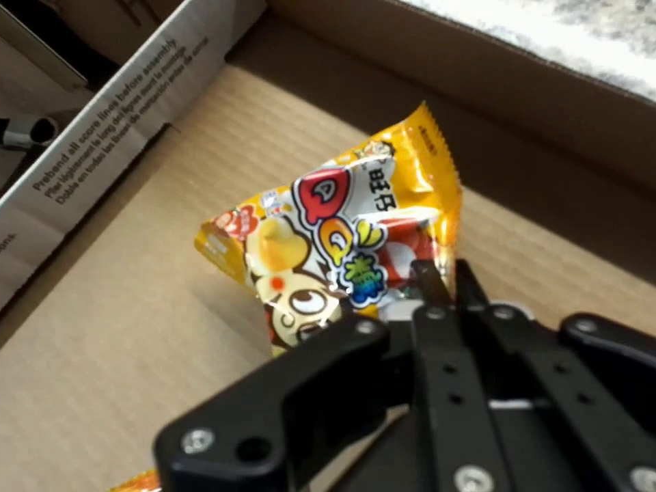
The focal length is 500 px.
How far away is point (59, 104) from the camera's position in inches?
57.40

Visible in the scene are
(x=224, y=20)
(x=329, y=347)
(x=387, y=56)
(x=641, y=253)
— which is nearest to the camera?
(x=329, y=347)

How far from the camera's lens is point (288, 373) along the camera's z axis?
10.4 centimetres

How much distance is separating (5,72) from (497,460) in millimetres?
1853

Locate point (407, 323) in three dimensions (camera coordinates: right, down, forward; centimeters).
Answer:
(2.0, 2.0, 12.5)

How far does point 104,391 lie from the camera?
0.213 meters

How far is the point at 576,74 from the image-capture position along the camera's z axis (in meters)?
0.170

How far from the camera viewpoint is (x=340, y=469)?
0.180m

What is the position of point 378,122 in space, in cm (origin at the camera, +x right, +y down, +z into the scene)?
(2.3, -5.6, 22.8)

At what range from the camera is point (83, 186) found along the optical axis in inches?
9.34

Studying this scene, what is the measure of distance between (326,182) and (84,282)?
139mm

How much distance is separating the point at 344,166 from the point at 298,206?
19 mm

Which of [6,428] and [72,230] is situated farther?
[72,230]

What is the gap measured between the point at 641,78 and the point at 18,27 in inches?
62.59

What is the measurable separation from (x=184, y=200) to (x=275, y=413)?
0.165 metres

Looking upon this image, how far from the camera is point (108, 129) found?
0.768ft

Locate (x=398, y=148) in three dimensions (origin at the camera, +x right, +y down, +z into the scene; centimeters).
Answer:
(2.2, -3.0, 15.4)

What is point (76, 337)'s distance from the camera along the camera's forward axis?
0.225 metres

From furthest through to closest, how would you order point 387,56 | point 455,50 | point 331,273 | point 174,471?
point 387,56, point 455,50, point 331,273, point 174,471

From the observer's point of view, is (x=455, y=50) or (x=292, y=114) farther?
(x=292, y=114)

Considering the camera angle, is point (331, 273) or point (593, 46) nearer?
point (331, 273)

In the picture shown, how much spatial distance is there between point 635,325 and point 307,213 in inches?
4.83

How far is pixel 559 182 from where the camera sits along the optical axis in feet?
0.647
